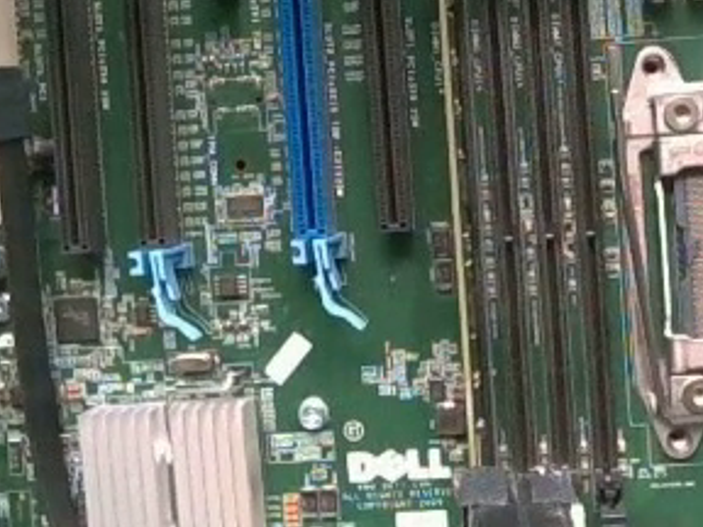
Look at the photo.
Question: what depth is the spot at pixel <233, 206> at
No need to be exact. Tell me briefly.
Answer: About 25 cm from the camera.

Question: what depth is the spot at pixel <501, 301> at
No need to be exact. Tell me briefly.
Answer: About 24 cm from the camera.

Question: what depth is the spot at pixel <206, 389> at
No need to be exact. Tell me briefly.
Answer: About 26 cm from the camera.

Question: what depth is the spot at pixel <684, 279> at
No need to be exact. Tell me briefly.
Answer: About 23 cm from the camera.

